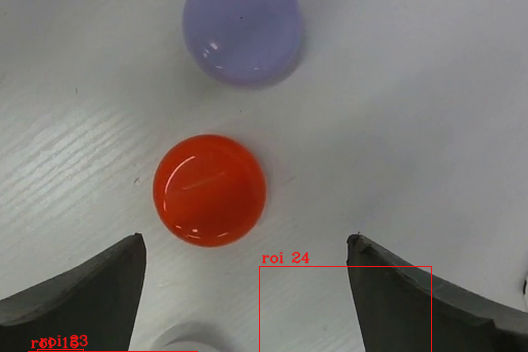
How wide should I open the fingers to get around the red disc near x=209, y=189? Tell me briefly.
Roughly 2 in.

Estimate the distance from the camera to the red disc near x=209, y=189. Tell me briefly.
Somewhere near 7 in.

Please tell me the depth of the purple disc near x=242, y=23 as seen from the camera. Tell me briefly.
Maybe 6 in.

